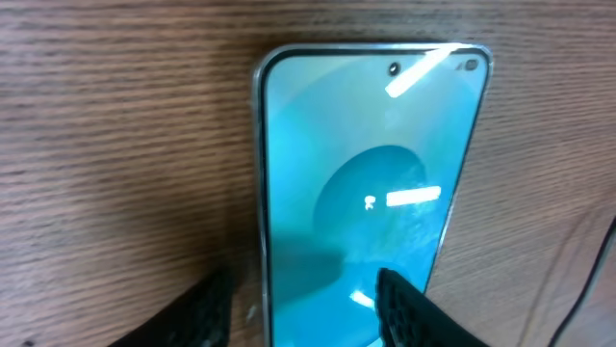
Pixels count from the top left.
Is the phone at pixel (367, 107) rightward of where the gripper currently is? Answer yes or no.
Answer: yes
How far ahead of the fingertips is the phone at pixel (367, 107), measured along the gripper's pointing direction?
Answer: 0.009 m
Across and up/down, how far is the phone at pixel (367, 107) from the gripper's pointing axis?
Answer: 0.016 m to the right; 0.052 m up
